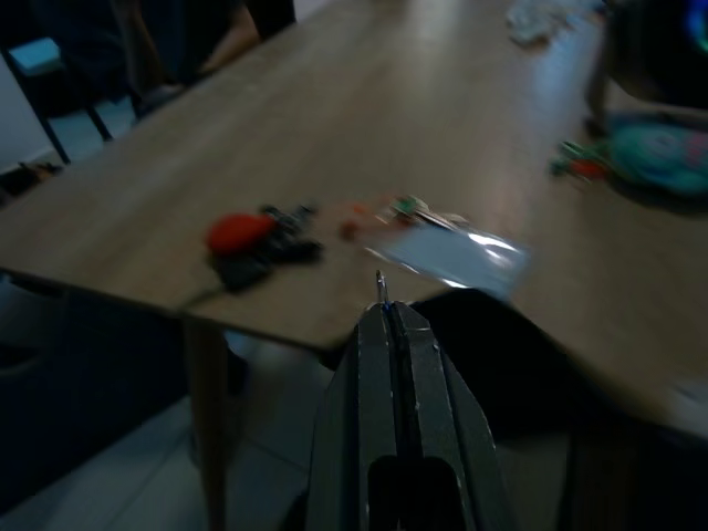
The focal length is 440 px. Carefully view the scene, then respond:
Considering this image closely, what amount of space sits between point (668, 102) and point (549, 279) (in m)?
0.19

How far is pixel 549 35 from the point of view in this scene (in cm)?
62.3

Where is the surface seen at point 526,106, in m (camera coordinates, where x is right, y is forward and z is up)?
(0.176, 0.460, 0.168)

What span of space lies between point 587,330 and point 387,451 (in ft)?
0.70

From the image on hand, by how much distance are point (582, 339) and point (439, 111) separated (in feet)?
1.02

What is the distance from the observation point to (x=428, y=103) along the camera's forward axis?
1.603 feet

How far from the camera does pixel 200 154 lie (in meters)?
0.44

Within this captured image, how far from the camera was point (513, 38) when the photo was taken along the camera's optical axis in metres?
0.63

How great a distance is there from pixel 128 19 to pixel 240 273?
2.568 feet

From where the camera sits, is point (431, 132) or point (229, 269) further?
point (431, 132)

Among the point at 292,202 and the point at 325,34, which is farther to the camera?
the point at 325,34

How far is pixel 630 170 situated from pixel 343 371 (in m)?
0.33

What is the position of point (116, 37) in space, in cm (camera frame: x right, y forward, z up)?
(-49.2, 89.1, 47.3)

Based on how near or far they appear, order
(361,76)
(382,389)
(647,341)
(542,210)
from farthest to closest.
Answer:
(361,76) > (542,210) > (647,341) > (382,389)

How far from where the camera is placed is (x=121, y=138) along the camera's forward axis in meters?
0.49

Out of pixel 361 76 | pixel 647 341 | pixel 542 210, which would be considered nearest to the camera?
pixel 647 341

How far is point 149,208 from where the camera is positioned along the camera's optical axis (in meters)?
0.37

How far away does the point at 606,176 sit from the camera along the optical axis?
0.35 metres

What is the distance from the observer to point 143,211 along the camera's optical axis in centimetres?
37.0

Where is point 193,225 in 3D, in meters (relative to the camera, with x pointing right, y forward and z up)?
(-0.130, 0.349, 0.034)

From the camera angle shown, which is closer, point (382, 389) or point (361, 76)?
point (382, 389)

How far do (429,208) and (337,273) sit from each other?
9.6 cm

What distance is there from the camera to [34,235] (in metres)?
0.36
